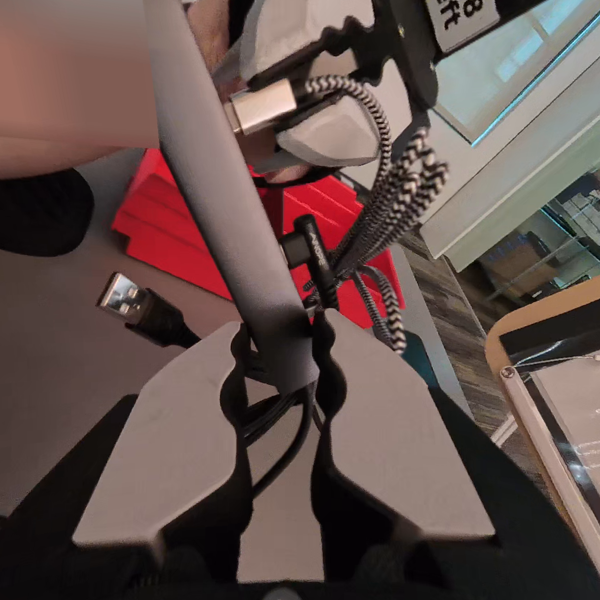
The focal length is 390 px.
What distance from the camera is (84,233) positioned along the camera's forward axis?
0.36m

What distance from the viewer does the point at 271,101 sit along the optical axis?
119 millimetres

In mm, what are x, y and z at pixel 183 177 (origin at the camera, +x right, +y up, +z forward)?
(-34, 34, 115)

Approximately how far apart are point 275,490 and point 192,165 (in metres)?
0.28

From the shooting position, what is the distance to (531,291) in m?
3.74

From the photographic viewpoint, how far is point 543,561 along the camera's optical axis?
0.185 feet

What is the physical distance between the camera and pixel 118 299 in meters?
0.11

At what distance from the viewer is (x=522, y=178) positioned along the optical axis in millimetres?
3078

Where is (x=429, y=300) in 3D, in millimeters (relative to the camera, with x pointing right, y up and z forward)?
(917, -34, 2815)

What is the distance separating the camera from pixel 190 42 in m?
0.11

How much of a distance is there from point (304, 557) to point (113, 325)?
246 mm

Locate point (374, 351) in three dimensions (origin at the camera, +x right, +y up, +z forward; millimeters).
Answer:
(21, -15, 109)

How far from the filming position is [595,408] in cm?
34.7

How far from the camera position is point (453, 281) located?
3.44 metres
